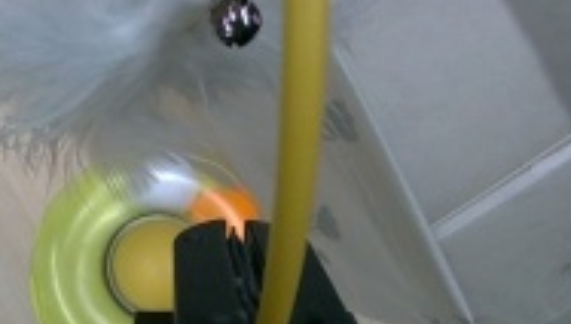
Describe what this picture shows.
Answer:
A close-up view shows black gripper fingers at the bottom, a yellow rod running from top to bottom, a green ring-shaped object with a yellow center and an orange part, and pale fluffy material with a shiny metal ball at the upper left.
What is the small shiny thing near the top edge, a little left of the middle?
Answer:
It looks like a small round silvery metal bell.
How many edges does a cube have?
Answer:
Twelve edges
What's the depth to the point located at (505, 99)?
Answer:
It's roughly 0.486m from the lens.
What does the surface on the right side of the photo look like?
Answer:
It is a flat grey surface with pale lines across it, like tiles.
